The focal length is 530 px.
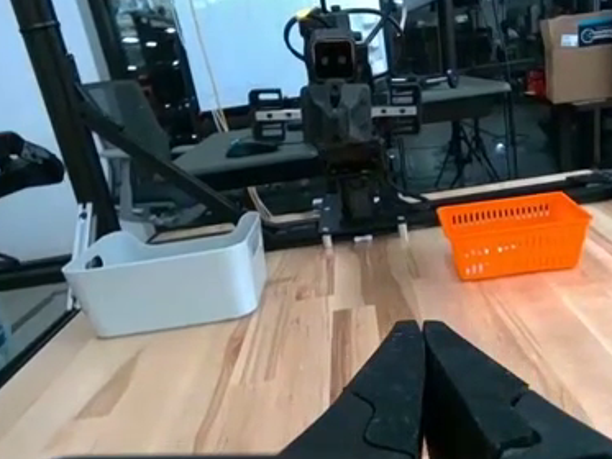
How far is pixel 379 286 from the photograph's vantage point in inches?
23.21

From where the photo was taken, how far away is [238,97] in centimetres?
323.8

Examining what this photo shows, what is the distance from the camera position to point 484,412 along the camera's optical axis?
6.4 centimetres

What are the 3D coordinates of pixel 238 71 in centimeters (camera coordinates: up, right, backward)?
(91.2, -37.4, -318.0)

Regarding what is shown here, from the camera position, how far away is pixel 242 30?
3111 millimetres

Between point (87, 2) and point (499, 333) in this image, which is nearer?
point (499, 333)

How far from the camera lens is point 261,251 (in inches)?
25.39

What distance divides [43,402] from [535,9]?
3.67 m

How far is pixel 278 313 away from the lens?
570 millimetres

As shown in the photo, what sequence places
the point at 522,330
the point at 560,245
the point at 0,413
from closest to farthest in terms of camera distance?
the point at 522,330 < the point at 0,413 < the point at 560,245

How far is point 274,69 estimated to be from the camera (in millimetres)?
3140

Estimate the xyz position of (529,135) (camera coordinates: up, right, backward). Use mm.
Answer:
(620, 1460, -3338)

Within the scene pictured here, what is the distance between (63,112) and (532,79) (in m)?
2.60

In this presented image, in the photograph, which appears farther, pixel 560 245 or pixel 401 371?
pixel 560 245

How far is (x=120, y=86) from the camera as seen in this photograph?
305.1 centimetres

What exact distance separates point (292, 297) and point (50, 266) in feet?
1.42

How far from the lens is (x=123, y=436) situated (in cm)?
41.4

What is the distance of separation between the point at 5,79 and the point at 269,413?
126.53 inches

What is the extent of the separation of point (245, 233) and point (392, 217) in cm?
21.5

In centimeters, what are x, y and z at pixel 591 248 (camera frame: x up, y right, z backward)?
(-2.1, 32.7, -57.1)

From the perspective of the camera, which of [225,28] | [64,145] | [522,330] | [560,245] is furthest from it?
[225,28]

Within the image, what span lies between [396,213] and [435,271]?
17.6 cm

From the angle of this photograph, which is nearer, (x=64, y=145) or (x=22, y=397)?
(x=22, y=397)
